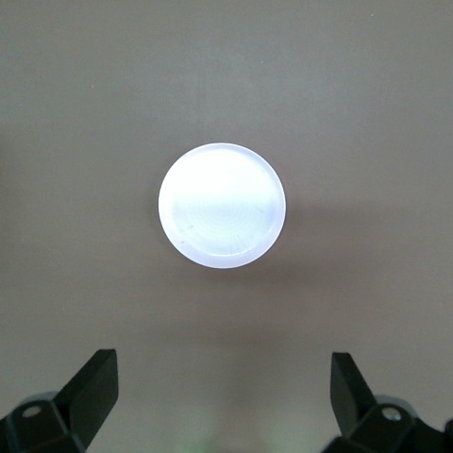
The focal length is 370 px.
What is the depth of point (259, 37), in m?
0.497
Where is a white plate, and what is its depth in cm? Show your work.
Position in the image: (221, 195)
Edge pixels: (159, 205), (285, 205)
Apparent size = 285 - 159 = 126 px
Actual size ≈ 18.6 cm
Distance from the camera = focal length * actual size / apparent size = 370 * 18.6 / 126 = 54.6 cm
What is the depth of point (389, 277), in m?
0.573
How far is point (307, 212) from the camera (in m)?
0.551
